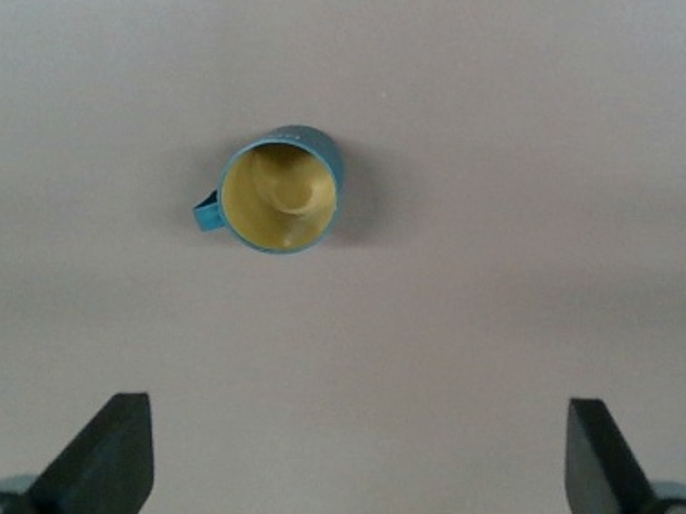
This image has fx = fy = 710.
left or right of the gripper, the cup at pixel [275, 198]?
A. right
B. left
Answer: B
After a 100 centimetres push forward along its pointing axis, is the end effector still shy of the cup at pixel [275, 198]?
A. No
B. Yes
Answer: A
